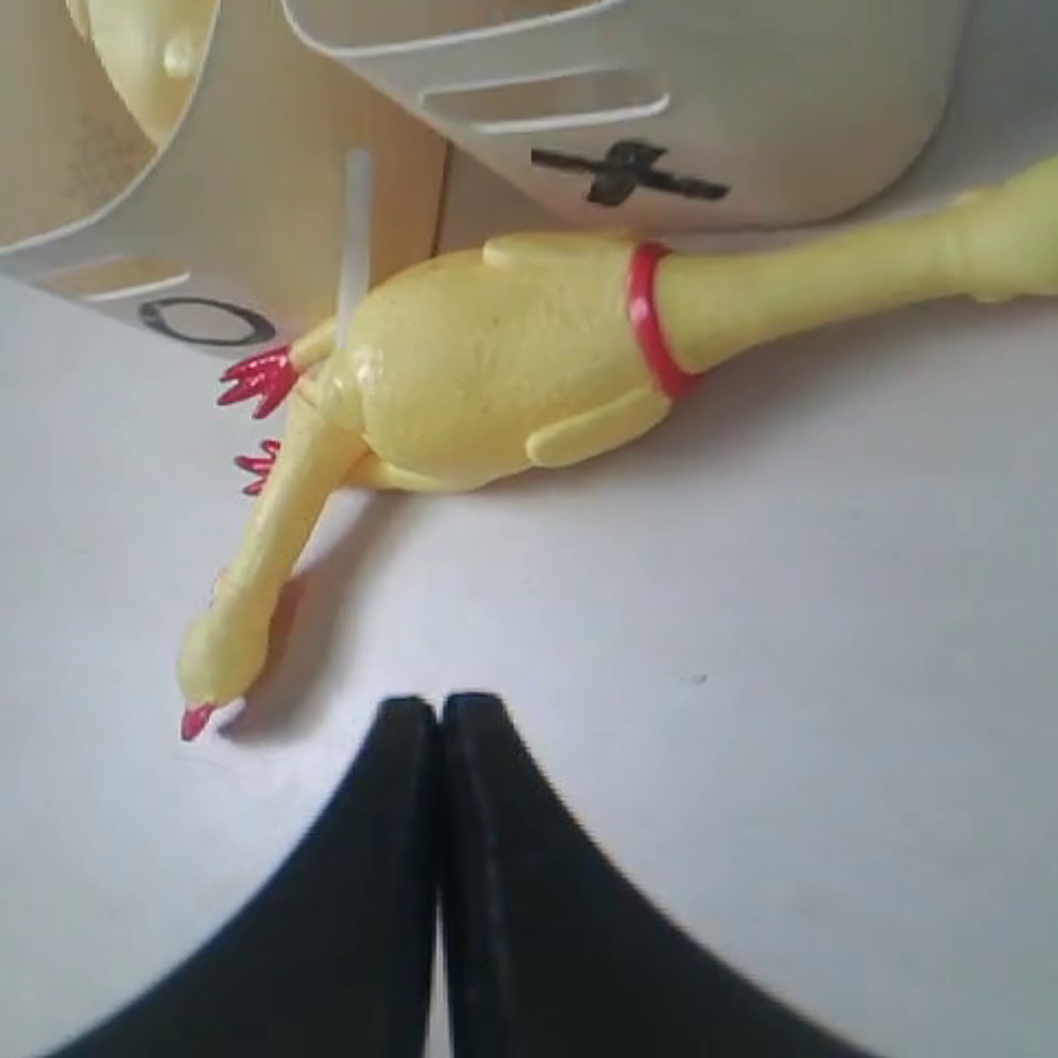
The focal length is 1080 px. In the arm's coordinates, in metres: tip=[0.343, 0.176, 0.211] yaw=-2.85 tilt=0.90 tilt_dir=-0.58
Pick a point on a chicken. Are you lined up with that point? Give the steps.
Chicken: at (519, 353)
Where the gripper would land, going straight down: (966, 803)
Offset right in the picture: about -0.106 m
Offset up in the picture: about 0.139 m
Picture right, in the arm's axes = (cos(yaw), sin(yaw)) = (cos(-2.85), sin(-2.85)) = (-0.958, -0.287)
Picture up, in the arm's axes = (-sin(yaw), cos(yaw)) = (0.287, -0.958)
Move = offset right * picture right + offset up * picture up = -0.106 * (-0.958, -0.287) + 0.139 * (0.287, -0.958) = (0.141, -0.103) m
Goal = tip + move = (0.343, 0.176) + (0.141, -0.103) = (0.484, 0.073) m
Distance to move = sqrt(0.141^2 + (-0.103)^2) = 0.175 m
Lined up (within 0.02 m)? 0.175 >= 0.02, so no
